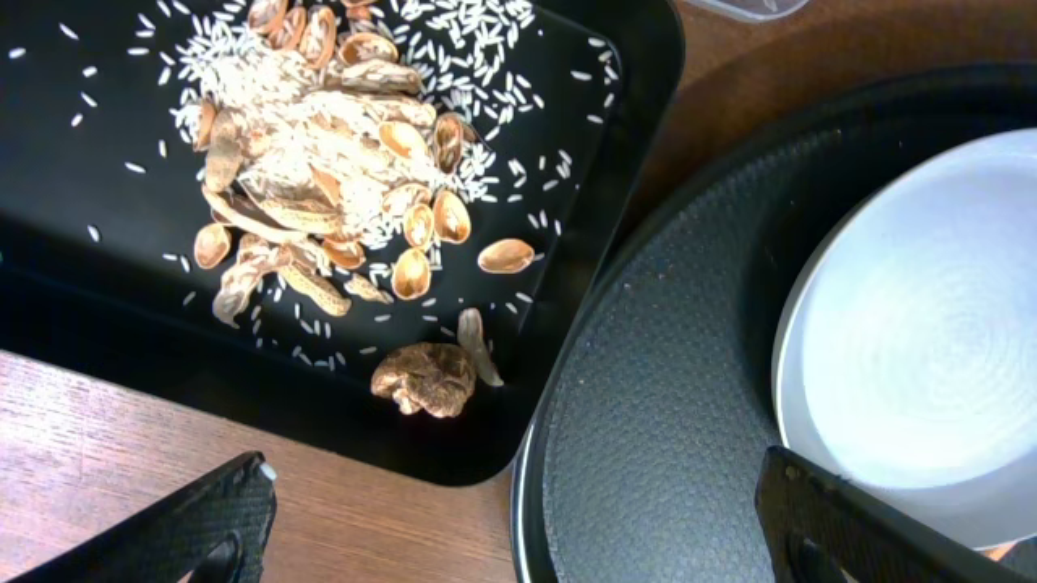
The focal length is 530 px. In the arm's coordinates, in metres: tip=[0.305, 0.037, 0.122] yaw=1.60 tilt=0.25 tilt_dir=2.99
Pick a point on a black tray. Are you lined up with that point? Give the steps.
Black tray: at (99, 321)
Going straight down, the gripper lands at: (504, 312)
Offset right in the picture ≈ -0.154 m
Offset up in the picture ≈ -0.001 m
Picture right, in the arm's axes = (cos(yaw), sin(yaw)) = (cos(1.60), sin(1.60)) = (-0.029, 1.000)
Picture up, in the arm's axes = (-sin(yaw), cos(yaw)) = (-1.000, -0.029)
Move = offset right × picture right + offset up × picture up = -0.154 × (-0.029, 1.000) + (-0.001) × (-1.000, -0.029) = (0.005, -0.154) m
New position = tip + move = (0.305, 0.037) + (0.005, -0.154) = (0.310, -0.117) m
Distance to move = √(0.005² + (-0.154)²) = 0.154 m
Lined up (within 0.02 m)? 0.154 ≥ 0.02, so no
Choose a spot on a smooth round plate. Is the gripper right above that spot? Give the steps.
Smooth round plate: at (904, 350)
Going straight down, the gripper lands at: (504, 312)
Offset right in the picture ≈ 0.179 m
Offset up in the picture ≈ -0.017 m
Picture right, in the arm's axes = (cos(yaw), sin(yaw)) = (cos(1.60), sin(1.60)) = (-0.029, 1.000)
Picture up, in the arm's axes = (-sin(yaw), cos(yaw)) = (-1.000, -0.029)
Move = offset right × picture right + offset up × picture up = 0.179 × (-0.029, 1.000) + (-0.017) × (-1.000, -0.029) = (0.012, 0.179) m
New position = tip + move = (0.305, 0.037) + (0.012, 0.179) = (0.317, 0.216) m
Distance to move = √(0.012² + 0.179²) = 0.179 m
Lined up (within 0.02 m)? 0.179 ≥ 0.02, so no
